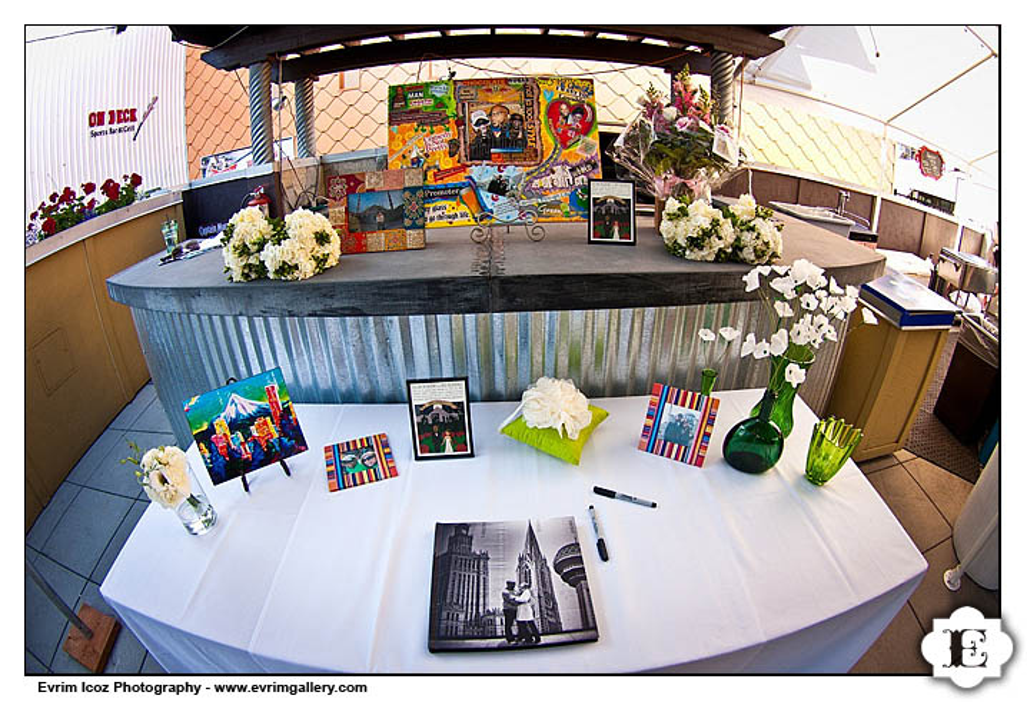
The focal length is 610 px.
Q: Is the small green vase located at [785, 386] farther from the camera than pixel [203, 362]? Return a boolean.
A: false
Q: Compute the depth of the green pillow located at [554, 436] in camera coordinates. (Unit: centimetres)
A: Roughly 141.9 cm.
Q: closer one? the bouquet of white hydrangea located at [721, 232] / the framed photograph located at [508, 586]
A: It looks like the framed photograph is nearer.
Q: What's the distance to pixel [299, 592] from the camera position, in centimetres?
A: It's about 111.7 cm away.
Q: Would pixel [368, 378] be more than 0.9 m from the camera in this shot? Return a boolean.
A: true
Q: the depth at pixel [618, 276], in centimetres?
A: Looks like 150.3 cm.
